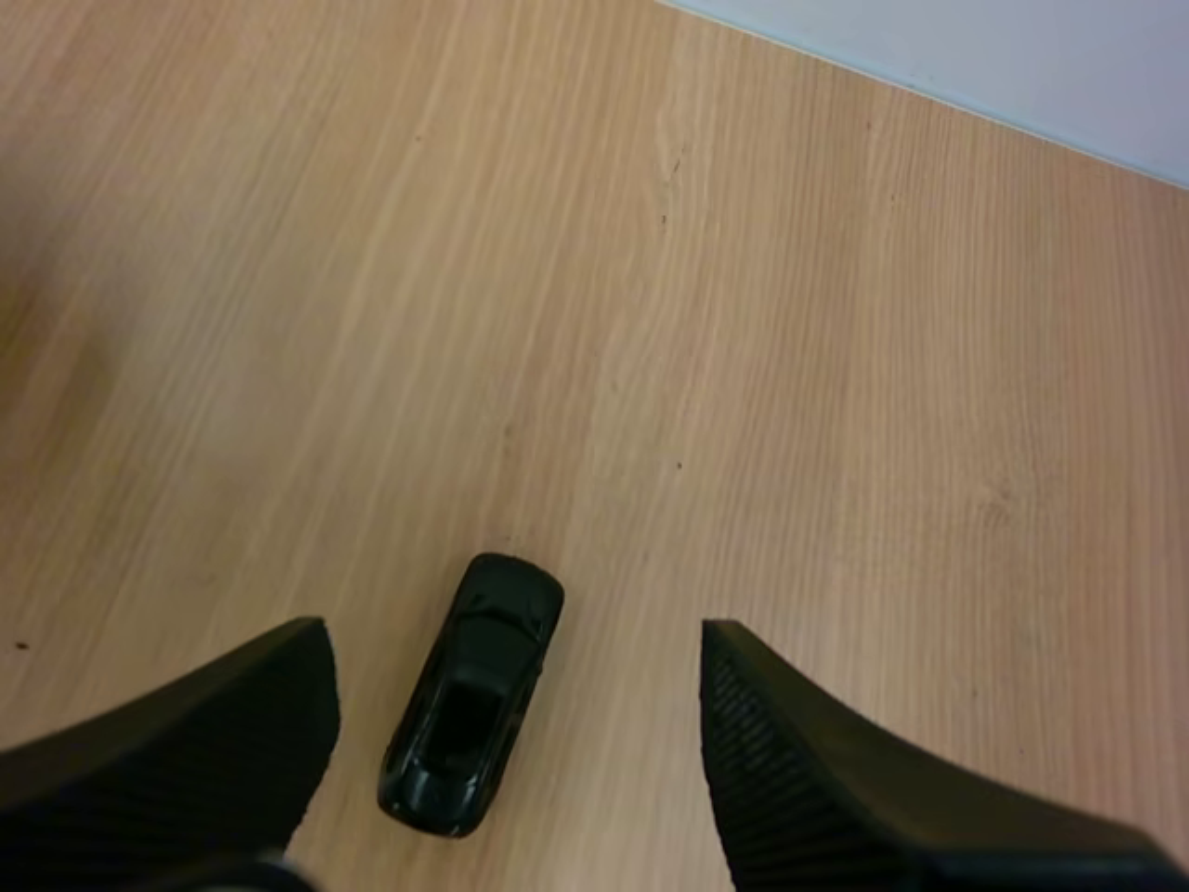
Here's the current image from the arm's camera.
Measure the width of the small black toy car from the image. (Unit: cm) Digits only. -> 2.7
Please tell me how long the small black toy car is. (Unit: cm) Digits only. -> 6.6
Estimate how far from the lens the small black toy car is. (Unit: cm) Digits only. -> 16.7
